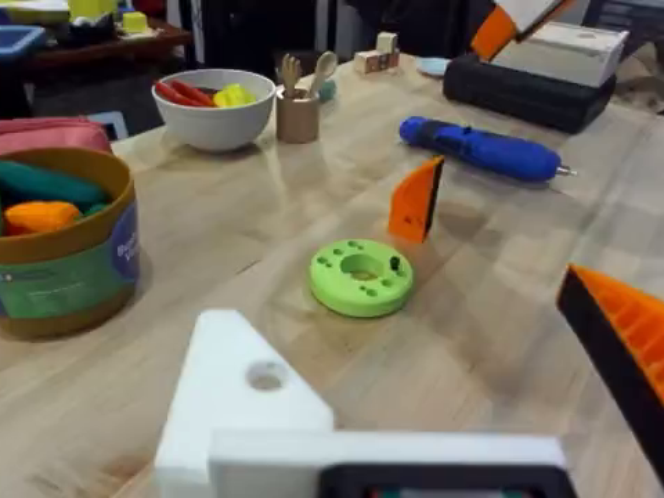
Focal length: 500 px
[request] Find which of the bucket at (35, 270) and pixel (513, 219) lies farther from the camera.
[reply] pixel (513, 219)
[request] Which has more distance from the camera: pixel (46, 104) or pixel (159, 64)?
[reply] pixel (159, 64)
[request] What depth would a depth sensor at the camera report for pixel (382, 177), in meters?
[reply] around 0.613 metres
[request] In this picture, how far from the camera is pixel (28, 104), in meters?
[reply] around 1.393 metres
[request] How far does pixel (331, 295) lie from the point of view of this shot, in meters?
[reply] around 0.406 metres
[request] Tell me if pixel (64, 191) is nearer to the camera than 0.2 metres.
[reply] no
